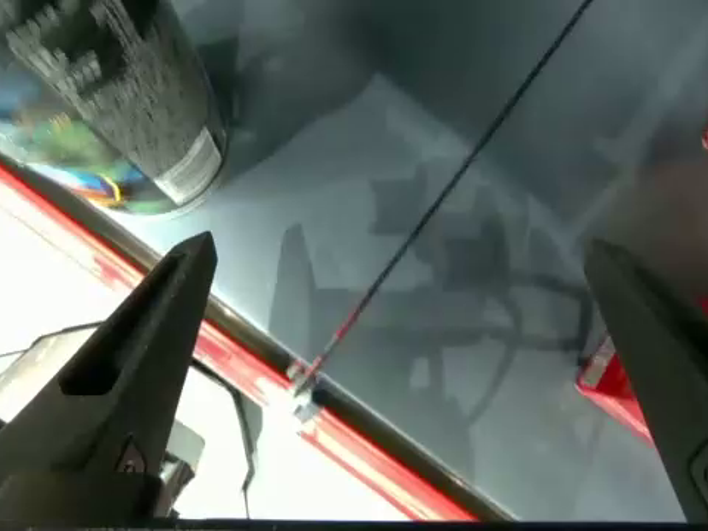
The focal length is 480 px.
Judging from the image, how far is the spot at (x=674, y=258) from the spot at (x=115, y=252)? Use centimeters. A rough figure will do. 26 centimeters.
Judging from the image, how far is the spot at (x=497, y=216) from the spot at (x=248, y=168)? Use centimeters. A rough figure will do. 12 centimeters.
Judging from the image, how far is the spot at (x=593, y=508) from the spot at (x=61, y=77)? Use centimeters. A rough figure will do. 25 centimeters.
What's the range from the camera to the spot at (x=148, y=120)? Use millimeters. 125 millimeters.
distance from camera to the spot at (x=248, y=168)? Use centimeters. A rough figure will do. 21 centimeters.
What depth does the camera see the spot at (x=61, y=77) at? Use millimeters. 93 millimeters.
